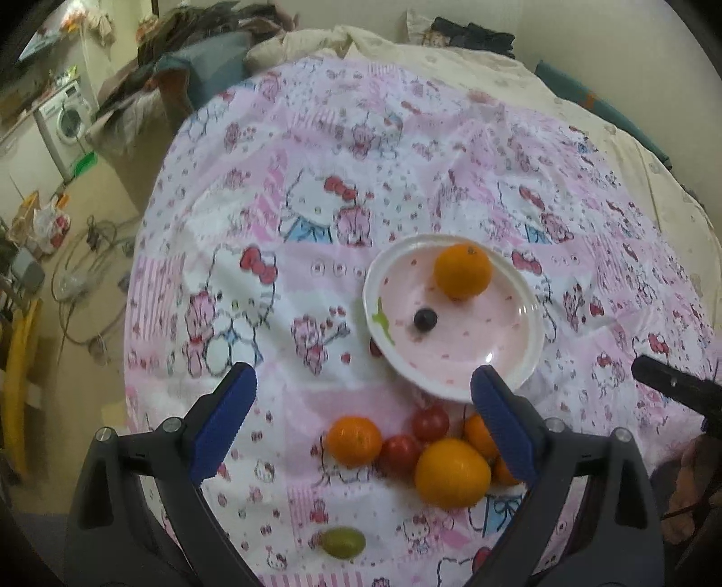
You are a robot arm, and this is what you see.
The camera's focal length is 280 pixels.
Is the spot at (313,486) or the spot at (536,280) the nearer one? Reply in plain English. the spot at (313,486)
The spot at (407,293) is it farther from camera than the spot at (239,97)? No.
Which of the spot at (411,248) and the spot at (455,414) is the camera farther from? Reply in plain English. That's the spot at (411,248).
